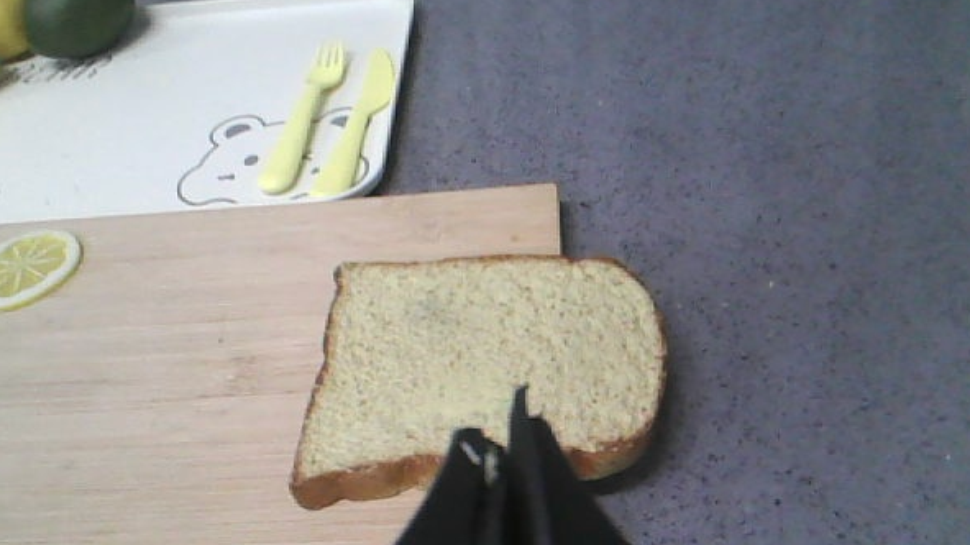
Question: How deep is the bread at (434, 342) relative to the fingertips, in the gripper's pointing direction, in millimeters? Format: JSON
Answer: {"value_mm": 204}

Question: Right or left: which way to slide the gripper toward the bread at (434, 342)? Format: JSON
Answer: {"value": "left"}

